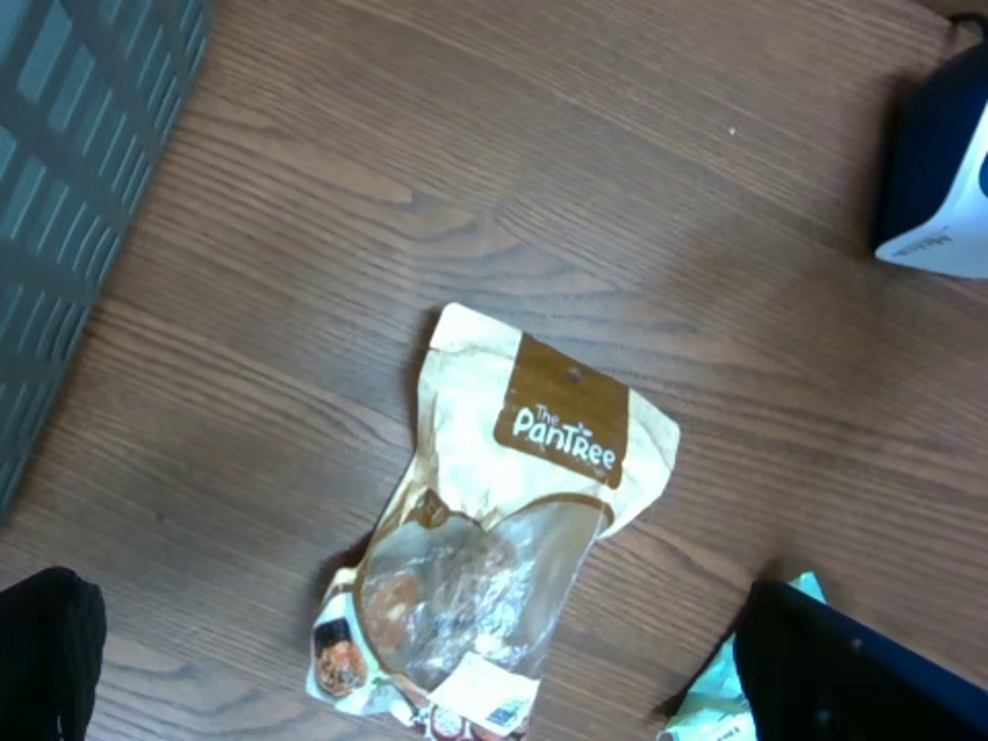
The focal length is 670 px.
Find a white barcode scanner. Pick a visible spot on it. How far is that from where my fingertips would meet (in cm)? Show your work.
Where the fingertips would meet: pixel (407, 609), depth ≈ 9.5 cm
White barcode scanner: pixel (976, 182), depth ≈ 35.1 cm
Ahead = object depth - fingertip depth = 35.1 - 9.5 = 25.6 cm
Right of the fingertips ≈ 30.0 cm
Down from the fingertips ≈ -13.5 cm
Straight-line distance = √(ahead² + right² + down²) = √(25.6² + 30.0² + (-13.5)²) = 41.7 cm
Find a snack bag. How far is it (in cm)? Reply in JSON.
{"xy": [546, 445], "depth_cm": 33.1}
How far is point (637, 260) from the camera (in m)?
0.395
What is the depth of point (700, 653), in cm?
39.0
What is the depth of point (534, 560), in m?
0.332
